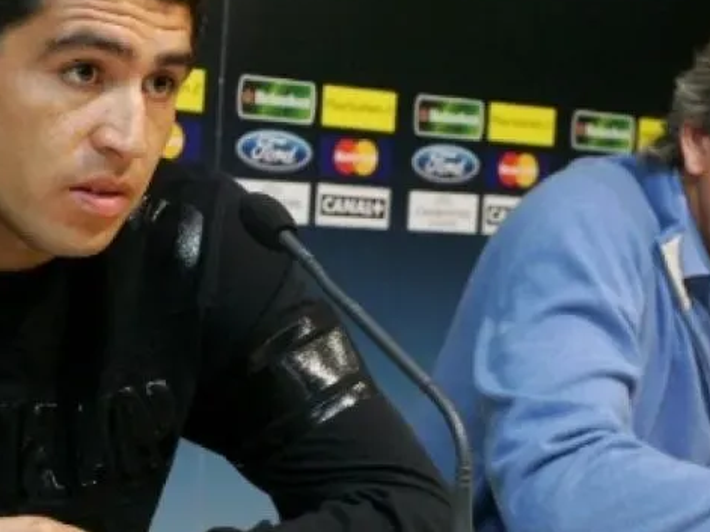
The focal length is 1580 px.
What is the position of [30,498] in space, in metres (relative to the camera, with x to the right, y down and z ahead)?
(-0.26, 0.18, 1.26)

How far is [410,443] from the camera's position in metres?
1.28

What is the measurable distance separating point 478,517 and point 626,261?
0.31 metres

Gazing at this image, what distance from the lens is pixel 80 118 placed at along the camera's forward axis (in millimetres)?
1166

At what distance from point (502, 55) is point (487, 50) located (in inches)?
1.3

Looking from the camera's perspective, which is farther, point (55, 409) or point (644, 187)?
point (644, 187)

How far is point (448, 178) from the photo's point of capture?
276 cm

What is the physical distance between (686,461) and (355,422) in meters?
0.46

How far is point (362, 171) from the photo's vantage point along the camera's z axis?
265cm

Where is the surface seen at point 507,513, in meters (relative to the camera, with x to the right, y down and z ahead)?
(0.15, 0.24, 1.51)

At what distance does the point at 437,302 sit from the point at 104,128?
1.65 meters

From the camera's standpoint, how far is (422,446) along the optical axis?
1309 mm

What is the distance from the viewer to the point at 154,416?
1306 mm

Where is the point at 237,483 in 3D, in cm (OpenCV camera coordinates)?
(-19, 35, 254)

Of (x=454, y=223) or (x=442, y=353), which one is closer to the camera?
(x=442, y=353)

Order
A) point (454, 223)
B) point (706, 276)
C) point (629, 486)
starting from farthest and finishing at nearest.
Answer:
1. point (454, 223)
2. point (706, 276)
3. point (629, 486)

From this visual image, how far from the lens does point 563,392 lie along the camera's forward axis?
4.87ft

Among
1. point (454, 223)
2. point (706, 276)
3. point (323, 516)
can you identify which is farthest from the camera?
point (454, 223)

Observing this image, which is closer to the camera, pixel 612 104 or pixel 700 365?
pixel 700 365

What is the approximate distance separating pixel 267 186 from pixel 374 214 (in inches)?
8.2

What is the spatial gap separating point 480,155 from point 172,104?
63.4 inches

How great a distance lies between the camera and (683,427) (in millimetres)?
1712

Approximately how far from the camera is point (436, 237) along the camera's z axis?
109 inches
